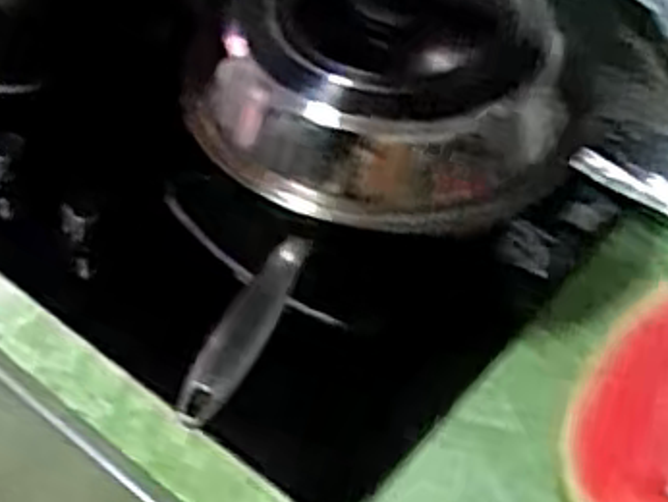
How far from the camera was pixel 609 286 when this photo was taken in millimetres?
1035

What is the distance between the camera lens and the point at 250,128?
887mm

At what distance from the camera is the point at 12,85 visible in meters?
1.015

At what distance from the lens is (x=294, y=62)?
799 mm

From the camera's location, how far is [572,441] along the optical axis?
73.6 cm

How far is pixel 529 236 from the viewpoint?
113.8 centimetres

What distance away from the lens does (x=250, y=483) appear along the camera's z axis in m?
0.818

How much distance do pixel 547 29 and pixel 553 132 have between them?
8.0 cm

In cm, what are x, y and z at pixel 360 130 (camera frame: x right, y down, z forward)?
(1.8, -8.5, 77.4)

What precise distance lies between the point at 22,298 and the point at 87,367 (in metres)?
0.090

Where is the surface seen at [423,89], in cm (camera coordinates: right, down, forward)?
(6.6, -11.8, 81.0)

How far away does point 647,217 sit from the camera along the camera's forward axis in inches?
40.43

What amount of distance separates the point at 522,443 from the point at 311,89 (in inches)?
12.35

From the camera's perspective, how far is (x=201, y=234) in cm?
90.5

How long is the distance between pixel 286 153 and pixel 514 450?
289 millimetres

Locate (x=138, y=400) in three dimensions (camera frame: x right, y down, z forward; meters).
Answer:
(-0.149, 0.113, 0.852)
